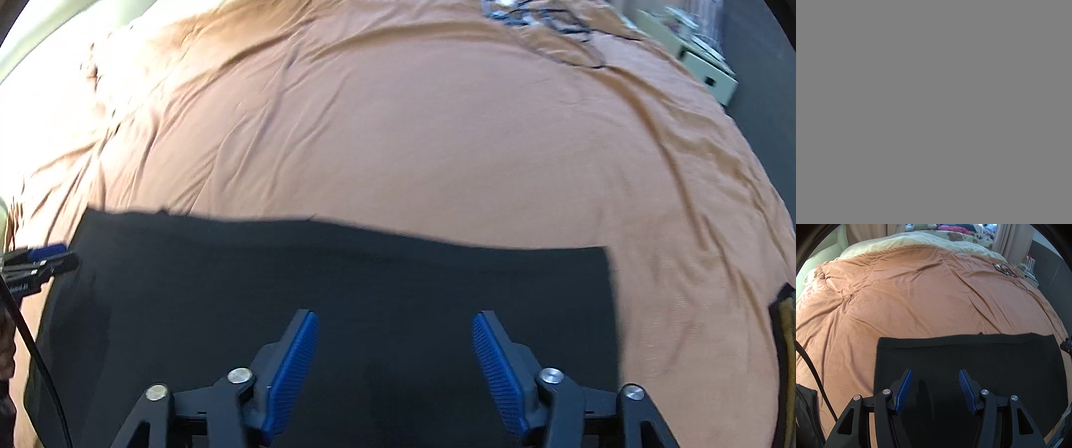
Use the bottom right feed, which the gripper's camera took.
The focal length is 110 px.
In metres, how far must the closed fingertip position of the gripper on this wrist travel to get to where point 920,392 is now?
0.05

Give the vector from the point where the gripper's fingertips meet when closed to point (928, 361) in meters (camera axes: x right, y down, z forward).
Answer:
(-0.009, -0.004, 0.042)

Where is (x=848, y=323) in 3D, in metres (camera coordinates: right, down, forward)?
(-0.230, -0.052, 0.212)

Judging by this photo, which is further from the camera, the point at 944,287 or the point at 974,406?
the point at 944,287

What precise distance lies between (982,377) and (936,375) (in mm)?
78

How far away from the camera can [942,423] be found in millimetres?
123

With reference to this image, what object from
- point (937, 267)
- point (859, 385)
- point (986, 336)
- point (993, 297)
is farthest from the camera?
point (937, 267)

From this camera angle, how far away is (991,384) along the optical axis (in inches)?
6.03

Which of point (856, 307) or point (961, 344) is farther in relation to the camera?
point (856, 307)

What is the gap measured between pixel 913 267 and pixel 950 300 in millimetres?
272

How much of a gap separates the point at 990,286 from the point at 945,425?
1.452 feet

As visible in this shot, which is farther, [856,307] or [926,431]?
[856,307]

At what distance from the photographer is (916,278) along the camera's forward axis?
0.32 meters

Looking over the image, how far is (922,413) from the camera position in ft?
0.43

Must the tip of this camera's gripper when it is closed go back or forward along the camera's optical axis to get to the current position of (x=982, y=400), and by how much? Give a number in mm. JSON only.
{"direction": "back", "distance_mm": 62}

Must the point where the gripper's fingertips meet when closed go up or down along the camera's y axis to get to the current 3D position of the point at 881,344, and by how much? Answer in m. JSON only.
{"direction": "up", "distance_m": 0.033}

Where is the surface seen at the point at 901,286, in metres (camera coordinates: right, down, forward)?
(-0.105, -0.181, 0.292)

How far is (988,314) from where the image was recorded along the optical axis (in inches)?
9.66

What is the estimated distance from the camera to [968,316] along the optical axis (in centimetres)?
23.9

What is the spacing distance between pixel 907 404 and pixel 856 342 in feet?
0.55

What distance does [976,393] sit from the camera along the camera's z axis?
73 mm

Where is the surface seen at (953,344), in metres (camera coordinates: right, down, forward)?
(0.034, 0.003, 0.189)

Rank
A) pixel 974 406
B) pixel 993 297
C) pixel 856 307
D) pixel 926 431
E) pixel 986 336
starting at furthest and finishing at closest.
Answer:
1. pixel 993 297
2. pixel 856 307
3. pixel 986 336
4. pixel 926 431
5. pixel 974 406

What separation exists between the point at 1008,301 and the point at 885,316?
1.321 feet

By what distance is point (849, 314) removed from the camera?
0.23 m

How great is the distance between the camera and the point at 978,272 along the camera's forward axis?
0.37 metres

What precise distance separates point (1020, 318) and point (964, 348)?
0.25 metres
